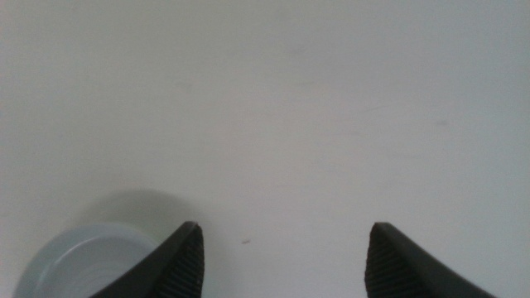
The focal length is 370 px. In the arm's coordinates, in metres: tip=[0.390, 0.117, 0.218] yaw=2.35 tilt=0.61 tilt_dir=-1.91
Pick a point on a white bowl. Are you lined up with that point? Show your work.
White bowl: at (96, 251)
Going straight down, the gripper lands at: (345, 230)
Offset right in the picture: about -0.240 m
Offset up in the picture: about -0.023 m
Picture right, in the arm's axes = (cos(yaw), sin(yaw)) = (cos(2.35), sin(2.35)) = (-0.703, 0.711)
Picture up, in the arm's axes = (-sin(yaw), cos(yaw)) = (-0.711, -0.703)
Move = offset right * picture right + offset up * picture up = -0.240 * (-0.703, 0.711) + (-0.023) * (-0.711, -0.703) = (0.185, -0.154) m
Target = tip + move = (0.390, 0.117) + (0.185, -0.154) = (0.575, -0.037) m
Distance to move = sqrt(0.185^2 + (-0.154)^2) = 0.241 m
Lined up (within 0.02 m)? 0.241 >= 0.02, so no
